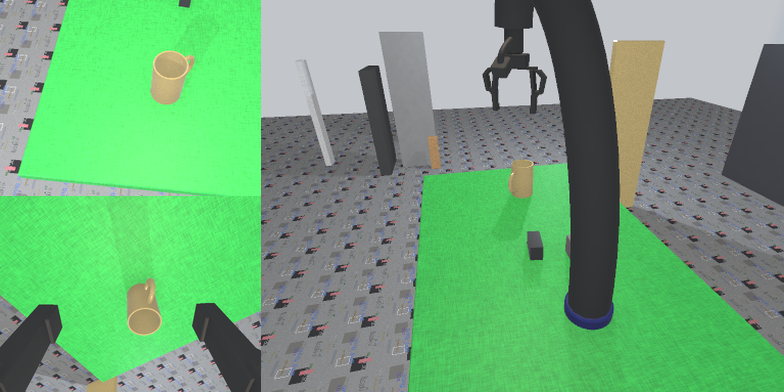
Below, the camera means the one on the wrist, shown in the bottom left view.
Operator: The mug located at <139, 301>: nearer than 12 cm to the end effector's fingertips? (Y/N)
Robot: N
